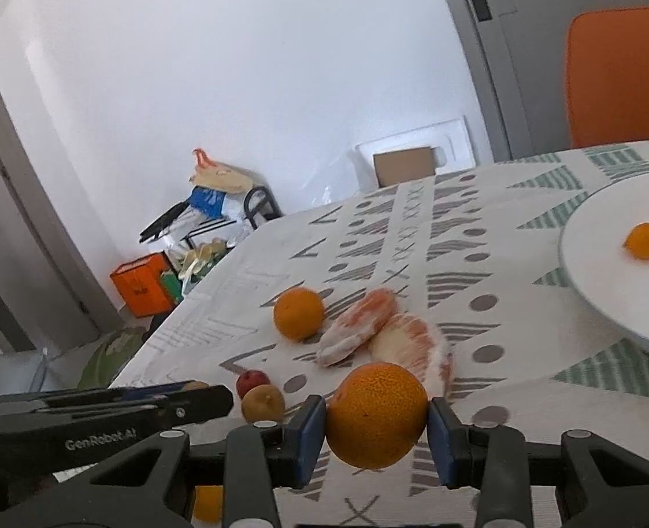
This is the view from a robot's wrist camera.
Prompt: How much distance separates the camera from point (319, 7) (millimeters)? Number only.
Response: 1505

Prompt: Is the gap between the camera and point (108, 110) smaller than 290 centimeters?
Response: Yes

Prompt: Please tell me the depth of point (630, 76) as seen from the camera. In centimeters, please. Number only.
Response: 52.5

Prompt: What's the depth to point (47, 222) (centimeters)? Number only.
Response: 233.6

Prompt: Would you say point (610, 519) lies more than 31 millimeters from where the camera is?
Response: Yes

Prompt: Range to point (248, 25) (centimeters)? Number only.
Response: 162.3

